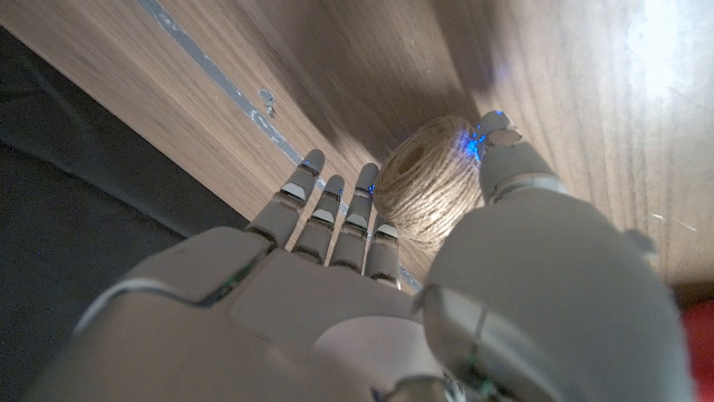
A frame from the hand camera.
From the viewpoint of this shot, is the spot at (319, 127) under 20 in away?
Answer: yes
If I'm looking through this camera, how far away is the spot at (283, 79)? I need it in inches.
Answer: 7.2 in from the camera.
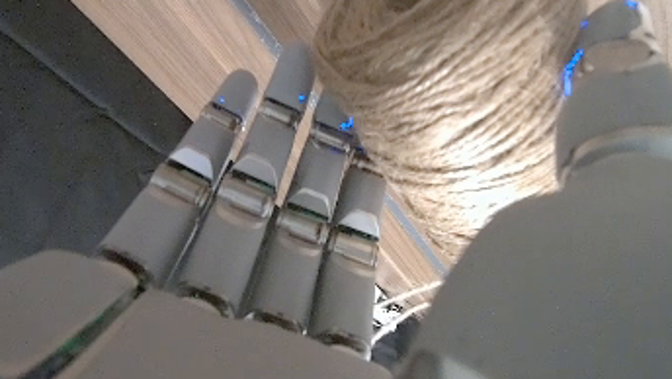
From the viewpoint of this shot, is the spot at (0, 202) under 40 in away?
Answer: yes
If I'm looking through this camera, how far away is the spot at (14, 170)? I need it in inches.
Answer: 18.9 in from the camera.
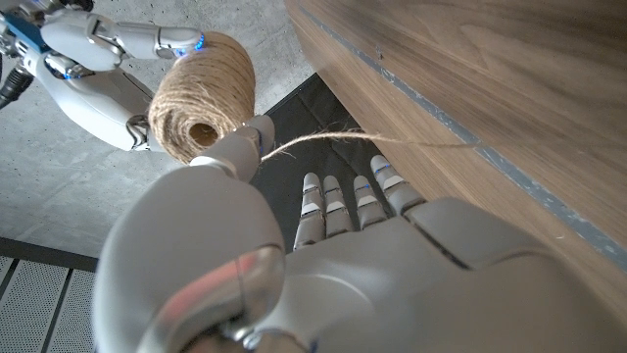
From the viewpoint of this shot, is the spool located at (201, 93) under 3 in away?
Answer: no
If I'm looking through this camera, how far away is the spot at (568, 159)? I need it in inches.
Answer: 6.0 in from the camera.
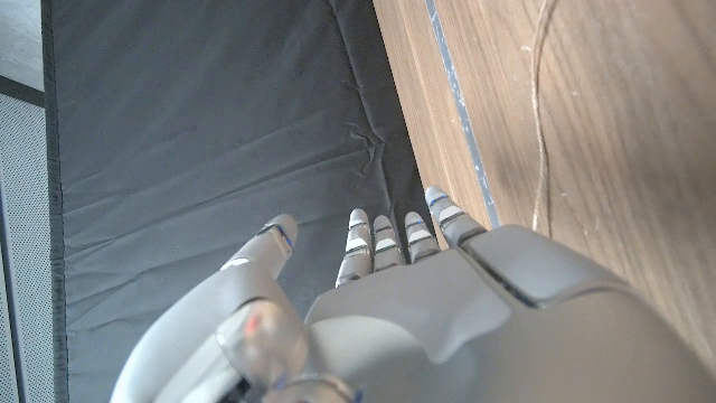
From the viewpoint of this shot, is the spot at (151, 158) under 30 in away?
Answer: yes
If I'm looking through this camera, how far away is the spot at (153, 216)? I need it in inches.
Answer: 21.8 in from the camera.
